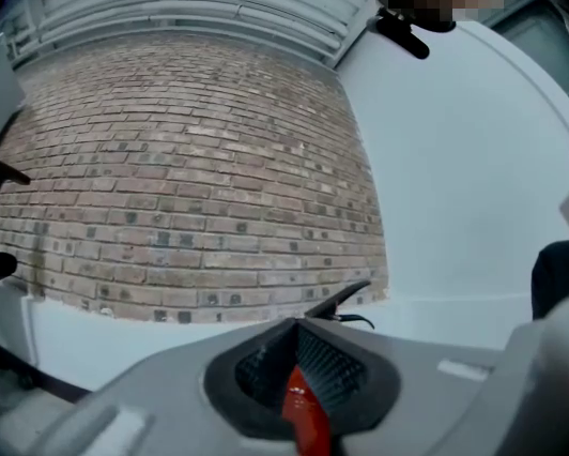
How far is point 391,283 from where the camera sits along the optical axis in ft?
2.442

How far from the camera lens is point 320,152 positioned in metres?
0.799

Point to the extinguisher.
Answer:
(307,423)

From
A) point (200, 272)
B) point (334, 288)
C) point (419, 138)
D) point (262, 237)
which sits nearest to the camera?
point (200, 272)

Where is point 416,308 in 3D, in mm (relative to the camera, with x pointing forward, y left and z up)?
(577, -628, -374)

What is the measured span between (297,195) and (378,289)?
61.7 centimetres

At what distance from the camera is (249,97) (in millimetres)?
730

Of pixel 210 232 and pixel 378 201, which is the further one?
pixel 378 201

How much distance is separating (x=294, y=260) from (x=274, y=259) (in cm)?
8.0

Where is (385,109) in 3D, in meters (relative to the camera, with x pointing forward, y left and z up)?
(0.868, -0.682, 0.824)

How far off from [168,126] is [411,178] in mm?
1180

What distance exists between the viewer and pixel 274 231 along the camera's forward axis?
587 millimetres

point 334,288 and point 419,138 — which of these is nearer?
point 334,288

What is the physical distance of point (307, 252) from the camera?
61.6cm

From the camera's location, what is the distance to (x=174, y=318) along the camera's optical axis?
386 mm

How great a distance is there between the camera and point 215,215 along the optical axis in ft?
1.708

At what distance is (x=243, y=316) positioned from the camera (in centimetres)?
46.7

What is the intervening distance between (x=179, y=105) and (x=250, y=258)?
0.761 m
